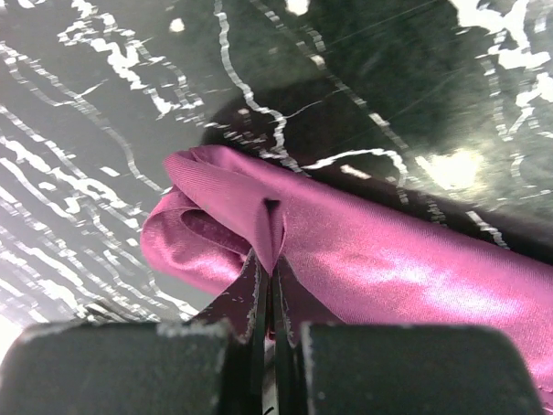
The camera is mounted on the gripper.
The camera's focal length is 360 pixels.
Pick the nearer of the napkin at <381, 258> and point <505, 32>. Point <505, 32>.
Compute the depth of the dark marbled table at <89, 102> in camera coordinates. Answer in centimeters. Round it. 18 centimeters.
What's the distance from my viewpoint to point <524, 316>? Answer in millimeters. 150 millimeters.
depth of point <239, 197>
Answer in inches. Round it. 6 inches.
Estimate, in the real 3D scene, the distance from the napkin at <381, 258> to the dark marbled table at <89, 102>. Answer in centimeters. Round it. 16 centimeters.
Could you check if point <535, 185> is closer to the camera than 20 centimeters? Yes.
